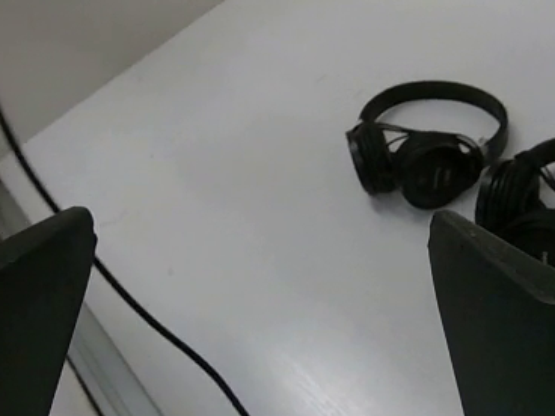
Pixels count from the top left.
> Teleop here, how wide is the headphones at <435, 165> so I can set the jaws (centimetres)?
14.5 cm
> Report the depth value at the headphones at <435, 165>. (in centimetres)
51.7 cm
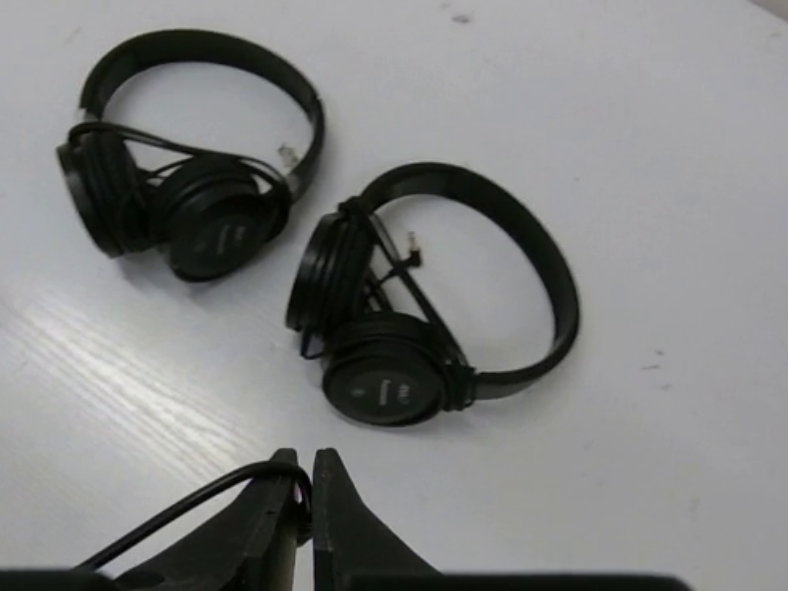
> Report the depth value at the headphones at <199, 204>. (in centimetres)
32.1 cm
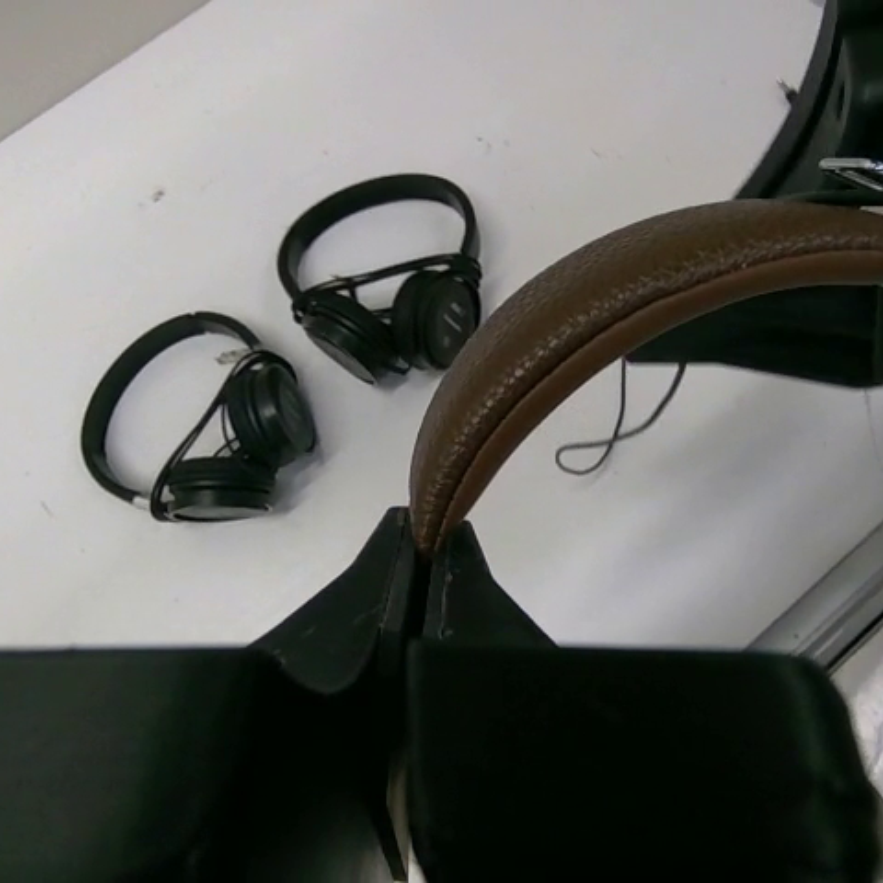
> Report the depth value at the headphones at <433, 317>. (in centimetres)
47.5 cm
